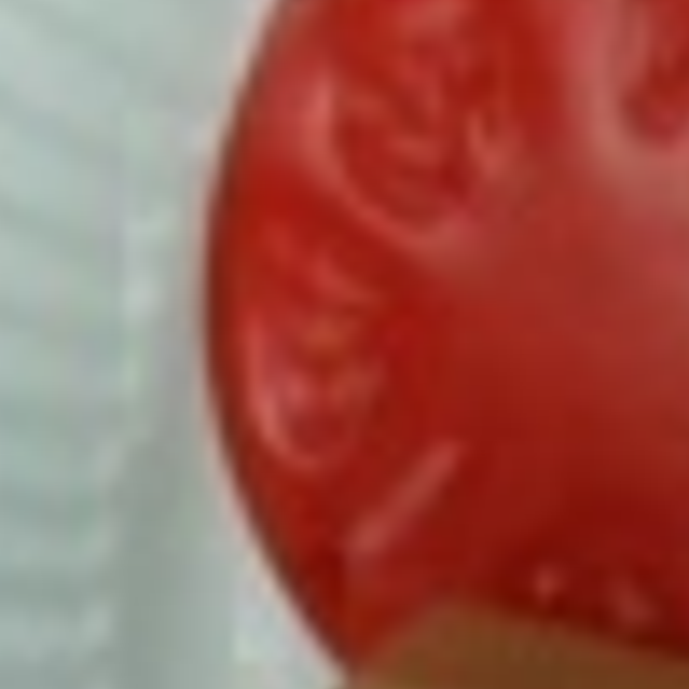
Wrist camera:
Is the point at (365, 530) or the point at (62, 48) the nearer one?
The point at (365, 530).
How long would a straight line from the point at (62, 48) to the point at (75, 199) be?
1.2 centimeters.
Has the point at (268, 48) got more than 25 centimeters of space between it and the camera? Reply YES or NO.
NO.
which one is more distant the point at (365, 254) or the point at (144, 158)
The point at (144, 158).
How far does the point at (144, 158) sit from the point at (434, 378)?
4.8 centimeters.
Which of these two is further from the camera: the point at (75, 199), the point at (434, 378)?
The point at (75, 199).
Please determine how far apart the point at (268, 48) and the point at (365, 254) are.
1.6 centimeters.
